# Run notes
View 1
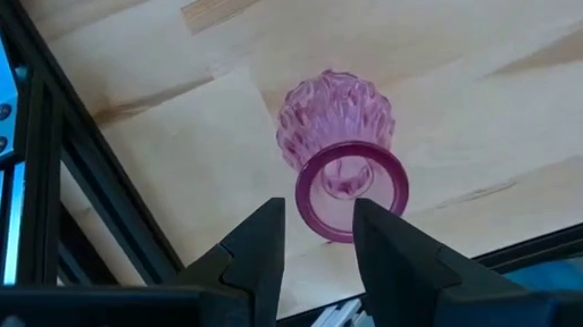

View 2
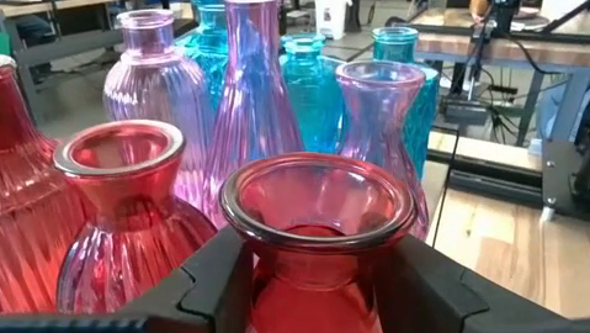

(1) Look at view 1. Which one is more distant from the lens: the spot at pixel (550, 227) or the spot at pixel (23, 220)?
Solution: spot at pixel (550, 227)
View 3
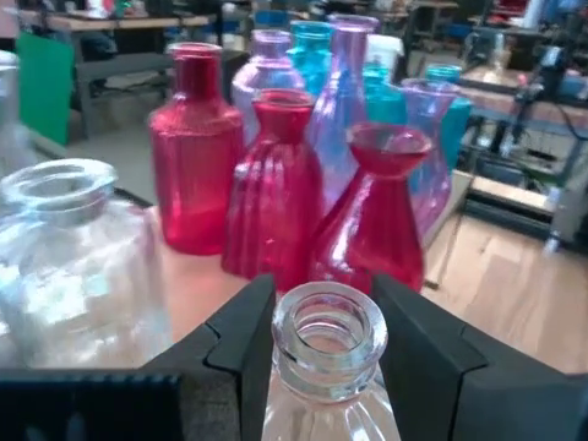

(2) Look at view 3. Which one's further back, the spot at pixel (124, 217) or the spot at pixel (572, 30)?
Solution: spot at pixel (572, 30)
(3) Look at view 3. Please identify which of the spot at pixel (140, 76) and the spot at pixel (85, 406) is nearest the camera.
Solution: spot at pixel (85, 406)
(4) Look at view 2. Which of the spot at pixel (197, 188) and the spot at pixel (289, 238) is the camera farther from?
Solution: spot at pixel (197, 188)
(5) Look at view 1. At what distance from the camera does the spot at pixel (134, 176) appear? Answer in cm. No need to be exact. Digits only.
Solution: 25
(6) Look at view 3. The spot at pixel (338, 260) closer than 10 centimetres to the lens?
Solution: No.
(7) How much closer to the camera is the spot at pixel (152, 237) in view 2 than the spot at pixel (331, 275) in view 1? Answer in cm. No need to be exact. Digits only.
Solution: 16
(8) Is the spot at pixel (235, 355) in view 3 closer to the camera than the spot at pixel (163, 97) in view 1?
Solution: Yes.
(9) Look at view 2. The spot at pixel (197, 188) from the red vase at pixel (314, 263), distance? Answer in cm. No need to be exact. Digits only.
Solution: 16
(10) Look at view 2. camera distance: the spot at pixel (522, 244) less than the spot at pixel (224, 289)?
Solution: No.
